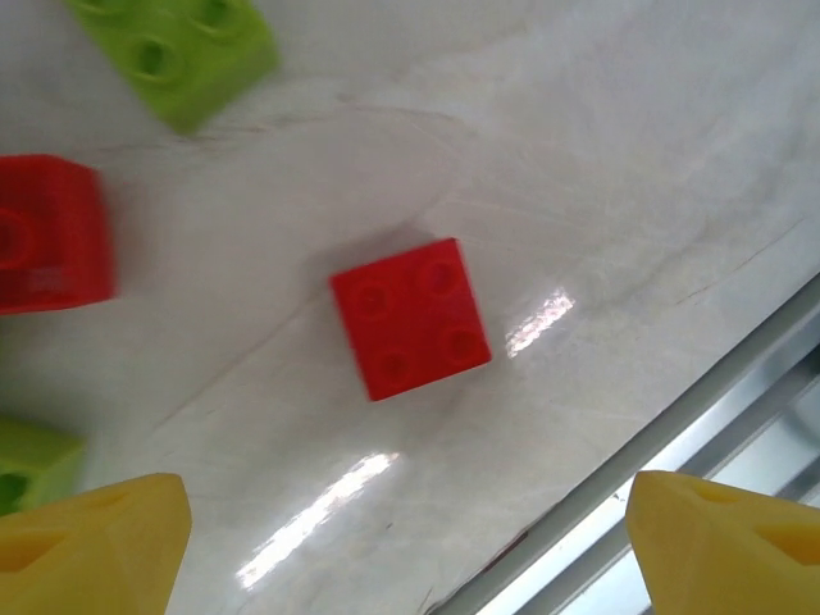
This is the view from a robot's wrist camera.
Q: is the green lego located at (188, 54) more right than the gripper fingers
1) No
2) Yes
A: 1) No
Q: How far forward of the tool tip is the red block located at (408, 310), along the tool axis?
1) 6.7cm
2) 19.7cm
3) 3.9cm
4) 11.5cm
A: 3) 3.9cm
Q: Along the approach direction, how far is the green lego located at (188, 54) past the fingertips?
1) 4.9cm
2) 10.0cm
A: 1) 4.9cm
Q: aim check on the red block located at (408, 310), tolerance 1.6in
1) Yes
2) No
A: 1) Yes
